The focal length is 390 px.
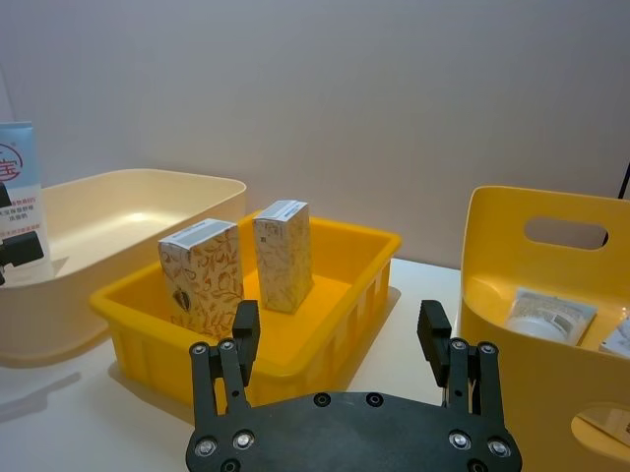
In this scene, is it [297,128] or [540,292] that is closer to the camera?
[540,292]

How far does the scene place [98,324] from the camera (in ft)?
1.13

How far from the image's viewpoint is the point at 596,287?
0.42 metres

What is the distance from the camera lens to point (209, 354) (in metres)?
0.15

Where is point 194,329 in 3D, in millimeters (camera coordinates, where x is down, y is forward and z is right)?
(79, 325, -103)

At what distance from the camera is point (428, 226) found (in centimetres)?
49.6

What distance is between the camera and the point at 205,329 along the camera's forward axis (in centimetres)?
32.4

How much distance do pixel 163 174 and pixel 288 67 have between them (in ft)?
0.88

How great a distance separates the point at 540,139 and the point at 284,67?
313 millimetres

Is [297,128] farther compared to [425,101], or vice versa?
[297,128]

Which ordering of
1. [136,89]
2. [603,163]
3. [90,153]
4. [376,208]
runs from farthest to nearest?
[90,153]
[136,89]
[376,208]
[603,163]

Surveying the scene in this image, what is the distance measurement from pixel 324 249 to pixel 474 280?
0.18m

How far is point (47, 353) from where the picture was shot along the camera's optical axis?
0.32m

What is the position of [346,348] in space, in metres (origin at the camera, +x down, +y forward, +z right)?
(0.096, 0.328, 0.026)

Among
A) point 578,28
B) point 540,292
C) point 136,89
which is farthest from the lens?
point 136,89

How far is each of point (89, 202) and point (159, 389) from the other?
39.5 centimetres

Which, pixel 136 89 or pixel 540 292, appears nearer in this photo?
pixel 540 292

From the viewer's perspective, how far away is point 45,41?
2.065ft

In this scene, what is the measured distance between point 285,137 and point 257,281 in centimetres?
20.4

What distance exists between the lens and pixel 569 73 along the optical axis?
0.39 m

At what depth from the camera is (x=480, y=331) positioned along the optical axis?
201 millimetres

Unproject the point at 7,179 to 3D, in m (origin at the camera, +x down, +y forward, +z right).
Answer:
(-0.058, 0.394, -0.318)

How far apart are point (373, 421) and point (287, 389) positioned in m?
0.12
